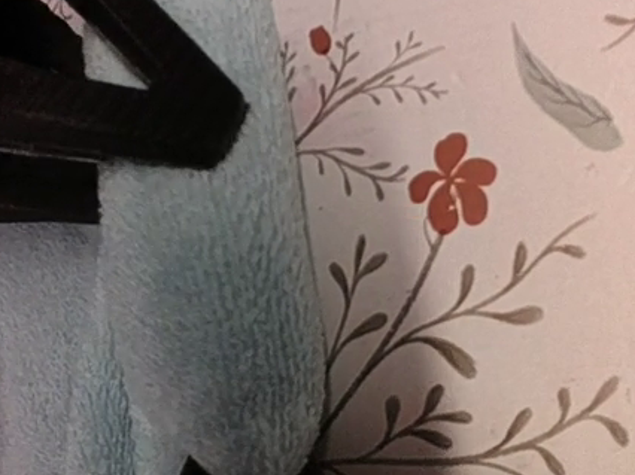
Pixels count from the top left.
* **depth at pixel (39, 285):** 141 millimetres
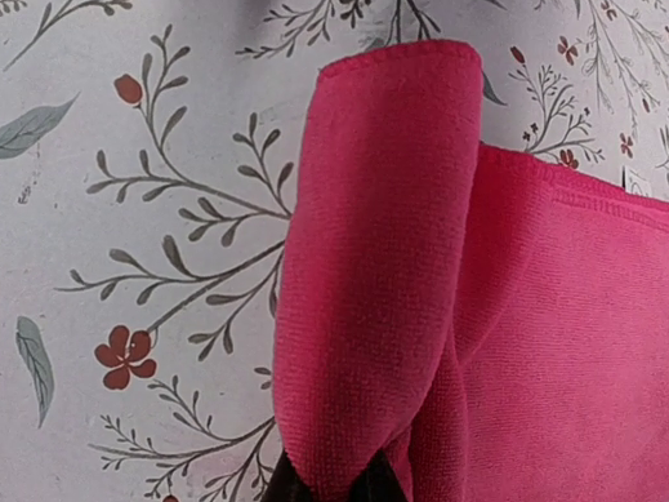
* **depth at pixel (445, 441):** 112 millimetres
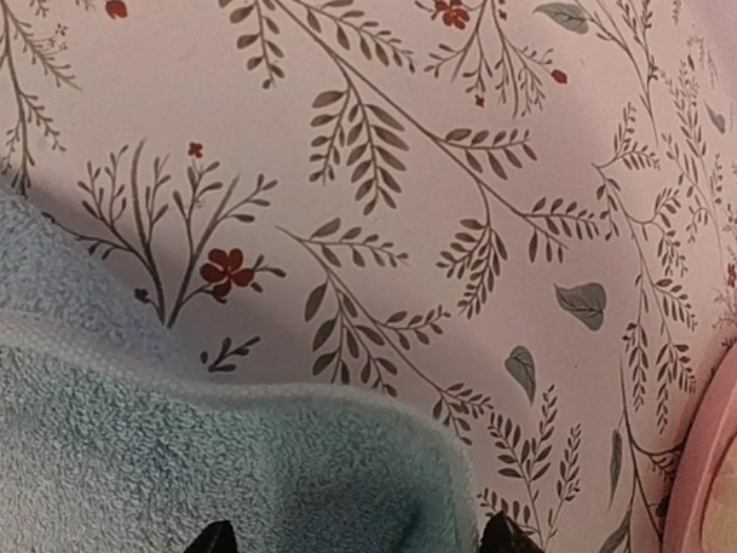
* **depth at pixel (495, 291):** 157 millimetres
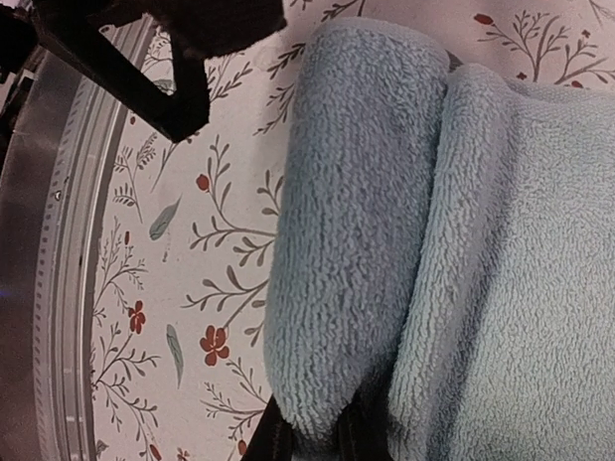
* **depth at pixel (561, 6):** 90 millimetres
